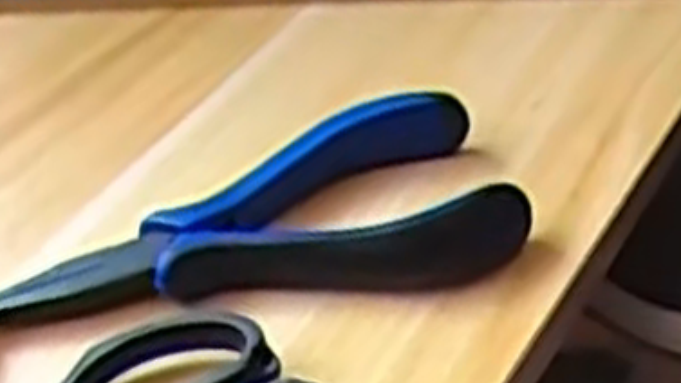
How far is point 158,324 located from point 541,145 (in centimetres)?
11.9

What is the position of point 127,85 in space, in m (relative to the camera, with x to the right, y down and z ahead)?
(-0.060, -0.030, 0.392)

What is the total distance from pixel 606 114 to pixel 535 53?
3.0 centimetres

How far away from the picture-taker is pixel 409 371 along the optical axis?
296 mm

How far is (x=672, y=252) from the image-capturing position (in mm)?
1384

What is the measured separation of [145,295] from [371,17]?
13.6 centimetres

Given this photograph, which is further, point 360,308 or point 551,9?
point 551,9

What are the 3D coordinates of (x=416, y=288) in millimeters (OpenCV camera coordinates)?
(17, 22, 315)

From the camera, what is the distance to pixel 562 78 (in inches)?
14.96

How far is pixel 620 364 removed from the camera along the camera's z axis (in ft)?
4.817

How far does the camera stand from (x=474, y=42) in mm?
395

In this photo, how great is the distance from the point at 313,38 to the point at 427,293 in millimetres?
118

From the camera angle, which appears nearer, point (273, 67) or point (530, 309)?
point (530, 309)

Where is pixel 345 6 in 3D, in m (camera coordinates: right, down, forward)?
(0.002, -0.055, 0.416)

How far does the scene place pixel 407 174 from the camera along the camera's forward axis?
1.157 ft

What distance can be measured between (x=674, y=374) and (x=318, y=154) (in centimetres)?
119.5

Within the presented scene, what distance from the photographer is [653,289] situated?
58.08 inches

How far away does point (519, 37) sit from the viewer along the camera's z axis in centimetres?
39.7

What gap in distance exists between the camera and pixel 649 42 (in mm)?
399

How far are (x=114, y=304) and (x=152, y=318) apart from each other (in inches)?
0.51

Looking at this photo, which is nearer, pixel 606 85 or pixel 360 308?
pixel 360 308
